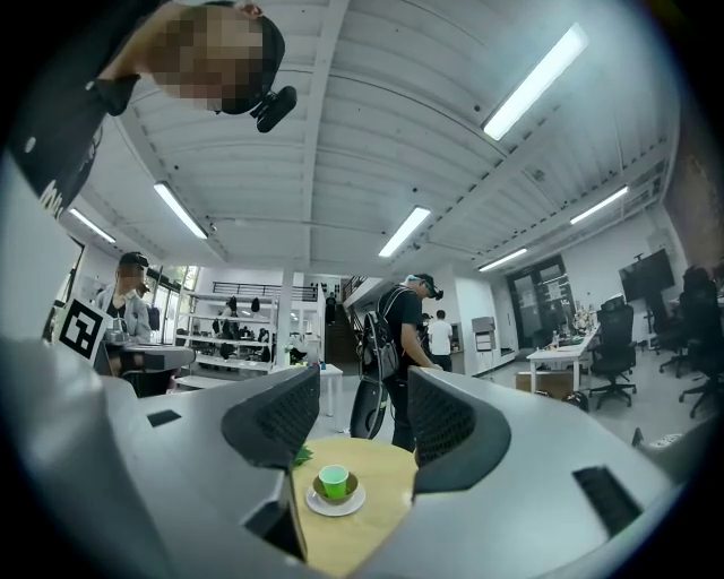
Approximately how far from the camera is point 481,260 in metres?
3.768

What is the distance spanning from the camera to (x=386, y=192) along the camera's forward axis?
1982mm

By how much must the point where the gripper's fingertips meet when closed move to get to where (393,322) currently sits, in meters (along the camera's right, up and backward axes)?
(0.214, -0.199, -1.018)

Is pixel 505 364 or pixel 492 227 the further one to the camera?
pixel 505 364

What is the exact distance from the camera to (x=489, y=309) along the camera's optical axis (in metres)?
3.709

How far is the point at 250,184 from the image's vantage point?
5.427 ft

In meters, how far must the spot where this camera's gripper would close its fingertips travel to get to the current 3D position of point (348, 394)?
3.472

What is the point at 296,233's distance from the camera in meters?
2.715

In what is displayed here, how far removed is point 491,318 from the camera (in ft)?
9.427

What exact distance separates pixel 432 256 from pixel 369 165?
2.622m

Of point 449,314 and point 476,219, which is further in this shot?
point 449,314

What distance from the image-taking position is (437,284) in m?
4.060

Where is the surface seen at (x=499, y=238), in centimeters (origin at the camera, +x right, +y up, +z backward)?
(280.9, 97.6, -288.5)

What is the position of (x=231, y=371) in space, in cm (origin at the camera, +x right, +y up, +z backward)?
(-293.5, -192.9, -303.0)

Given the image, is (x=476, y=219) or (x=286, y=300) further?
(x=286, y=300)

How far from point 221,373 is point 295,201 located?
3.764 meters

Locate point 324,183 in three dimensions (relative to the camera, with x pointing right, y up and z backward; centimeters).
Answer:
(-45.0, 119.8, -180.9)

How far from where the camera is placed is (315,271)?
372.3 cm

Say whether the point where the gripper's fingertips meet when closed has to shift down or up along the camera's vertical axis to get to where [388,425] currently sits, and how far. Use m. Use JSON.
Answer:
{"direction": "down", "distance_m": 1.656}

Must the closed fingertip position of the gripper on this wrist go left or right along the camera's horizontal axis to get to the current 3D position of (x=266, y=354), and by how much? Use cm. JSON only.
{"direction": "left", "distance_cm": 168.0}

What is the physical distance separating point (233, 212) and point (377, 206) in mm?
2085

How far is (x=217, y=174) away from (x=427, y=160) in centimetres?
235.3

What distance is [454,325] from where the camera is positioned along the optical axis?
3437mm

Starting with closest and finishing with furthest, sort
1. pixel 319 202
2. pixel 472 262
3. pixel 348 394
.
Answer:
pixel 319 202 → pixel 348 394 → pixel 472 262

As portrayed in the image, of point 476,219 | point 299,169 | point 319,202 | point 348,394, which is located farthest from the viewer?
point 348,394

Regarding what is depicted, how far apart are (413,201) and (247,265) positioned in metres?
3.490

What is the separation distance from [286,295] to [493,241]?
452.9cm
